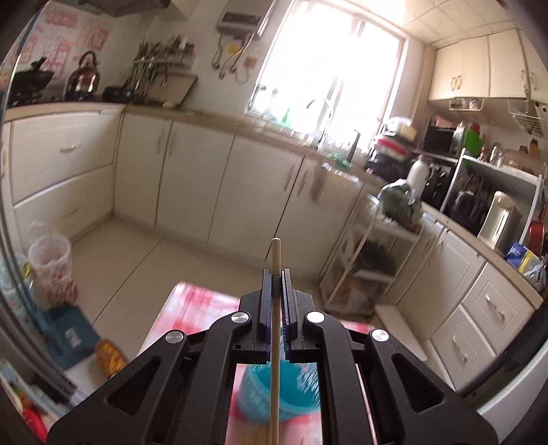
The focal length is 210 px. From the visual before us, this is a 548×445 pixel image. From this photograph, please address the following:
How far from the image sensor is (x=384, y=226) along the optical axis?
0.884m

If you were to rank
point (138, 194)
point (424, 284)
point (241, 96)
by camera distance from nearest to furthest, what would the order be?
point (424, 284), point (138, 194), point (241, 96)

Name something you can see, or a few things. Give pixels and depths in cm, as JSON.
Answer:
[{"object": "blurred teal basket", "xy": [263, 394], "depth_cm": 16.0}, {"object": "kitchen cabinets", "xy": [191, 178], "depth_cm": 107.3}]

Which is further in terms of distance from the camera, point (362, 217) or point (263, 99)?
point (263, 99)

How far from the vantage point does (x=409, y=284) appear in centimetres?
93.8

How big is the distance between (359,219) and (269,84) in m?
1.203

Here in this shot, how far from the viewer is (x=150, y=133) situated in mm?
961

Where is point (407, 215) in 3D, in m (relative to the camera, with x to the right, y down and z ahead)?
(0.637, -0.031, 0.847)

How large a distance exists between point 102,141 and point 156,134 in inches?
13.50

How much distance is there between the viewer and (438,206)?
1.014m

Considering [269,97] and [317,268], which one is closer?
[317,268]

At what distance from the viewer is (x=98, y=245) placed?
91.0 cm

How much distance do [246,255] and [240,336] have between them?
121.6 centimetres

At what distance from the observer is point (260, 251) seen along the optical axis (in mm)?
1252

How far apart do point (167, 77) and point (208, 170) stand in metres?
0.938

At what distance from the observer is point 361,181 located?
3.499ft

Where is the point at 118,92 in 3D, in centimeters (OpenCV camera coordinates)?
(-96.6, -81.6, 86.5)

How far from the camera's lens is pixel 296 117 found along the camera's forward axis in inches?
58.09
